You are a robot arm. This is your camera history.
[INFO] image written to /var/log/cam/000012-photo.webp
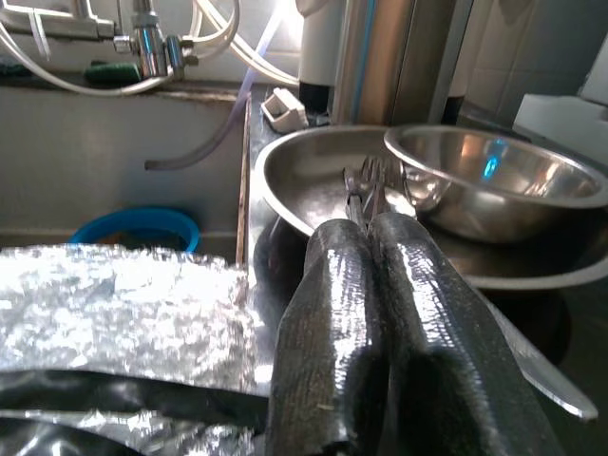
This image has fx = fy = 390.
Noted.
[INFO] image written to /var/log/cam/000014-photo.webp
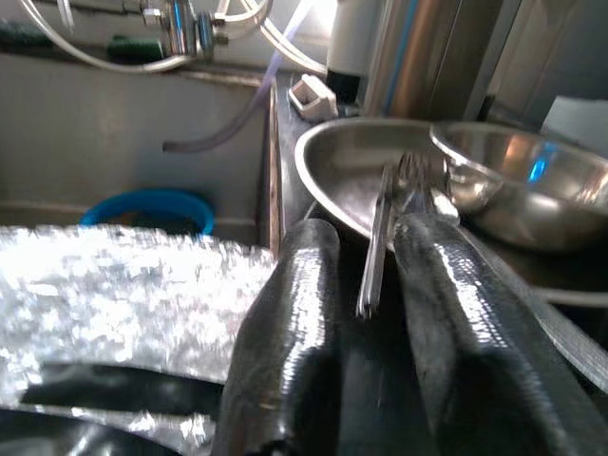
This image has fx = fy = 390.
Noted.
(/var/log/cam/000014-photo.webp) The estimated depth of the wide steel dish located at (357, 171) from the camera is 24.1 cm.
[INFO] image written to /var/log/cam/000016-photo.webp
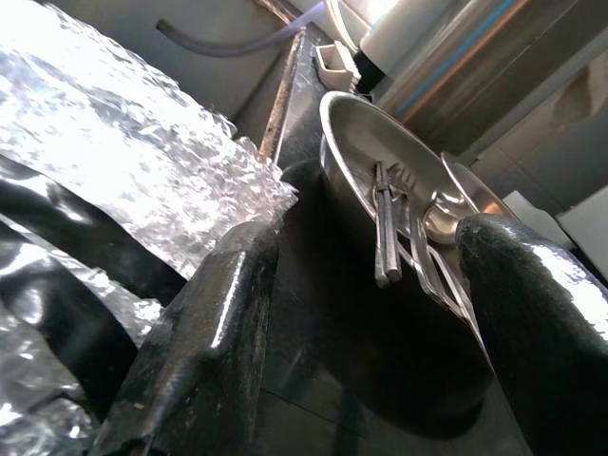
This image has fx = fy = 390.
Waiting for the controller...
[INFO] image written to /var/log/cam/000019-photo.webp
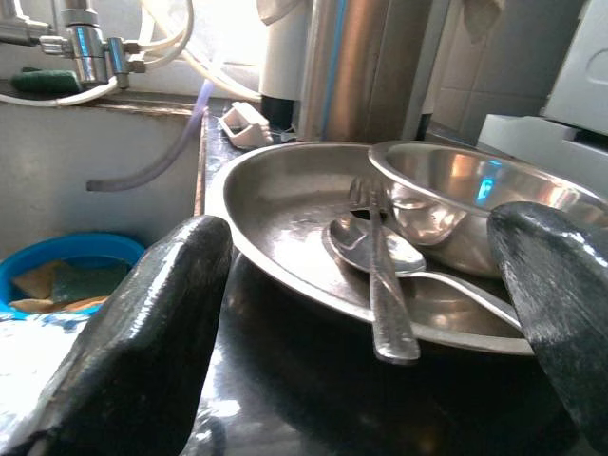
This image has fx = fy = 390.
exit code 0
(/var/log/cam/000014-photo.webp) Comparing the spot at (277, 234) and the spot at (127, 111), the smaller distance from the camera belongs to the spot at (277, 234).
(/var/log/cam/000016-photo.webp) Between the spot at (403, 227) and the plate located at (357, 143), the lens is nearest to the spot at (403, 227).
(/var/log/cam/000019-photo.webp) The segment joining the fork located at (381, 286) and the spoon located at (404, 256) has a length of 5.5 cm.
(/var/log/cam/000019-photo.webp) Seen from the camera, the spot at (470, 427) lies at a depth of 10.9 cm.
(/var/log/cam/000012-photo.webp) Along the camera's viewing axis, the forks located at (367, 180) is 25.0 cm out.
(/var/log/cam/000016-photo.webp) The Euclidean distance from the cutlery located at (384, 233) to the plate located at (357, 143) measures 12.1 cm.
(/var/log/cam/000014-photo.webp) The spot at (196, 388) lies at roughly 9.9 cm from the camera.
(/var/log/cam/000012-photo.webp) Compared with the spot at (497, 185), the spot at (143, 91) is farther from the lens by 25.1 cm.
